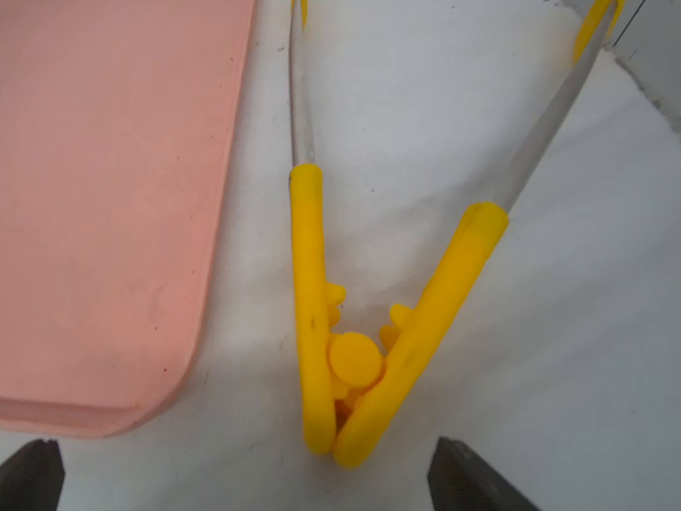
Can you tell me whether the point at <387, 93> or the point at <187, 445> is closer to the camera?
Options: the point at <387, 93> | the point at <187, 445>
the point at <187, 445>
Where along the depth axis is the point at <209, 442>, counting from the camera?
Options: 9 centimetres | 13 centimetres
13 centimetres
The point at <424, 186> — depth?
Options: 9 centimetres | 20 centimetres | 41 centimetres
20 centimetres
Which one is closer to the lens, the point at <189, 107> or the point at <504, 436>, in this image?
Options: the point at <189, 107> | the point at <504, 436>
the point at <504, 436>
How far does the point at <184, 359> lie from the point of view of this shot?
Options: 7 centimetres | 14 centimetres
14 centimetres
